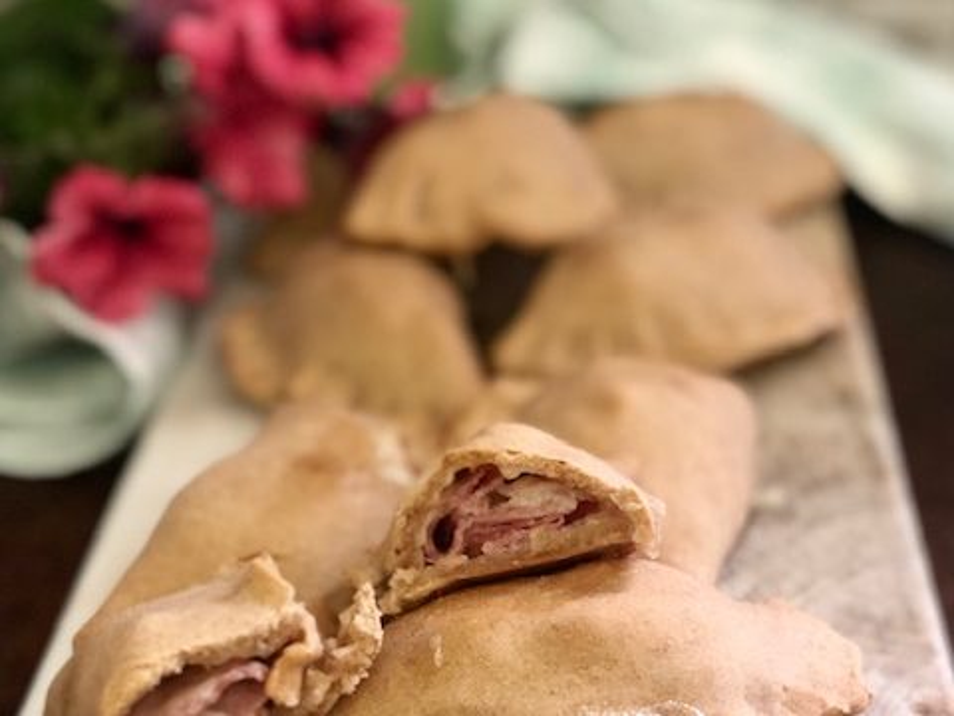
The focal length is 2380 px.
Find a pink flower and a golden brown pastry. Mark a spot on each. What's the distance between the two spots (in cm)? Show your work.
Pink flower: pixel (124, 241), depth ≈ 88.6 cm
Golden brown pastry: pixel (672, 295), depth ≈ 87.7 cm
Offset in the image plane ≈ 20.5 cm
Depth offset = 88.6 − 87.7 = 0.9 cm
Total distance = √(offset in the image plane² + depth offset²) = √(20.5² + 0.9²) = 20.5 cm
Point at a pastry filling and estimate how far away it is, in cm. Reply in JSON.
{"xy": [499, 512], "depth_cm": 67.9}
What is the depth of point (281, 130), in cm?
90.3
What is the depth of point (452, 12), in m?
1.021
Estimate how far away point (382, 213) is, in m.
0.893
